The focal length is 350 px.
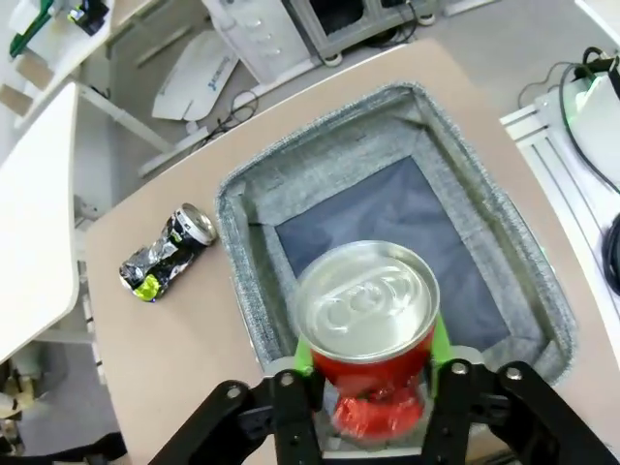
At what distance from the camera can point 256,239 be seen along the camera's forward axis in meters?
0.343

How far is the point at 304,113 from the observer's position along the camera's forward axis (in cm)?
41.1

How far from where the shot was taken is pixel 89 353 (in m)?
1.609

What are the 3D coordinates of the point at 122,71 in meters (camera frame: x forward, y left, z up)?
(2.002, 1.306, 1.158)

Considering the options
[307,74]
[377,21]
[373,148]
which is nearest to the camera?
[373,148]

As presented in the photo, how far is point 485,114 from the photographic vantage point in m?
0.336

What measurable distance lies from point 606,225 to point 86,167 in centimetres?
198.0

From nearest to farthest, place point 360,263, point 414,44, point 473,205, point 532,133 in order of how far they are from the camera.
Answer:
point 360,263
point 473,205
point 414,44
point 532,133

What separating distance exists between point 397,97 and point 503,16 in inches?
58.43

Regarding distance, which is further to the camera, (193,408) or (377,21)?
(377,21)

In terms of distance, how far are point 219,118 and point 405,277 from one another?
1629 millimetres

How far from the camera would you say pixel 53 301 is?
20.45 inches

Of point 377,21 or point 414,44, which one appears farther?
point 377,21

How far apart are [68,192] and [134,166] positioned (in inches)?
48.00

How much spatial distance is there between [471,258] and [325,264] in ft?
0.764

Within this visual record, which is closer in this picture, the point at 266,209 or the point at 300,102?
the point at 266,209

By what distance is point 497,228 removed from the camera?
0.268 m

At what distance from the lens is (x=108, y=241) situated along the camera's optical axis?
0.476m

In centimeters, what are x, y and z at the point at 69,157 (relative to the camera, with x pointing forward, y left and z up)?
(62.1, 52.3, 17.4)

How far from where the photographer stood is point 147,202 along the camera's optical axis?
46.4cm

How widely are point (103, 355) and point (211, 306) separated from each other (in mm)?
213

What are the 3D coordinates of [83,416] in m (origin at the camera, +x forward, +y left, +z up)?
(1.524, 1.299, -1.021)

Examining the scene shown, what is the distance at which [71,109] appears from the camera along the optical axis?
0.690m
